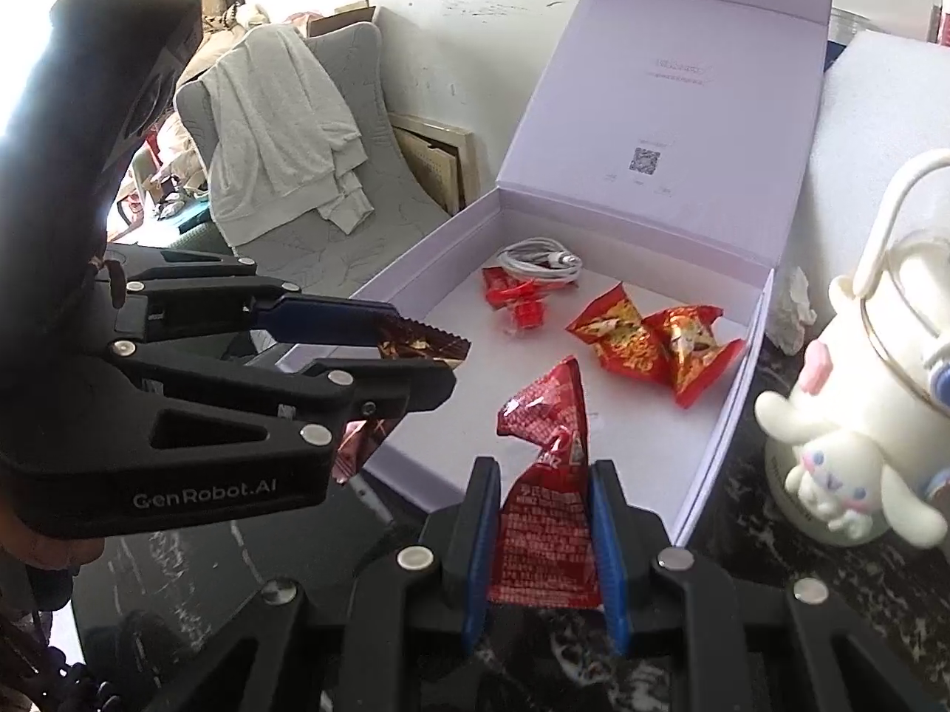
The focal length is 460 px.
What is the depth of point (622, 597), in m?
0.071
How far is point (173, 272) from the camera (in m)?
0.123
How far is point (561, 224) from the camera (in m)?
0.342
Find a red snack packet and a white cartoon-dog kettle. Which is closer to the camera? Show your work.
Red snack packet: pixel (627, 348), depth ≈ 26.6 cm
White cartoon-dog kettle: pixel (906, 382), depth ≈ 12.4 cm
Comparison: 12.4 < 26.6
Closer to the camera: white cartoon-dog kettle
